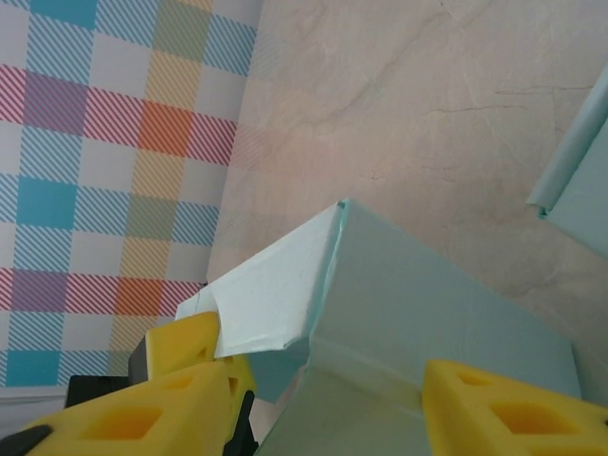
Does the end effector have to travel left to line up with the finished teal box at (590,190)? no
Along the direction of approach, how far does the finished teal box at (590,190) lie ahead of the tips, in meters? 0.027 meters
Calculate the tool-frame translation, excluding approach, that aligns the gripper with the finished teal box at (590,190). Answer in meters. 0.068 meters right / 0.038 meters up
